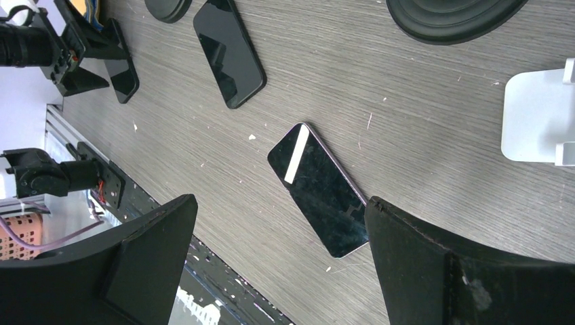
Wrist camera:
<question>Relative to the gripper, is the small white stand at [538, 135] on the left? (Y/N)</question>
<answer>N</answer>
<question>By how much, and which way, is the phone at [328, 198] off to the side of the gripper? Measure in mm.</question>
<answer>right by 51 mm</answer>
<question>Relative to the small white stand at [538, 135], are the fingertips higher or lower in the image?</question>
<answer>lower</answer>
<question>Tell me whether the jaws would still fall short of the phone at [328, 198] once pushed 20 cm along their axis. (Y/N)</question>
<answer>N</answer>
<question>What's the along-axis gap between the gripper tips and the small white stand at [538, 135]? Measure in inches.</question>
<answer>2.8 in</answer>
